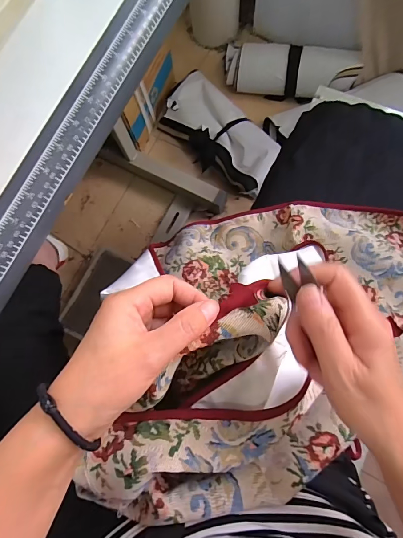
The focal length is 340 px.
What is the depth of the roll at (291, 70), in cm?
100.8
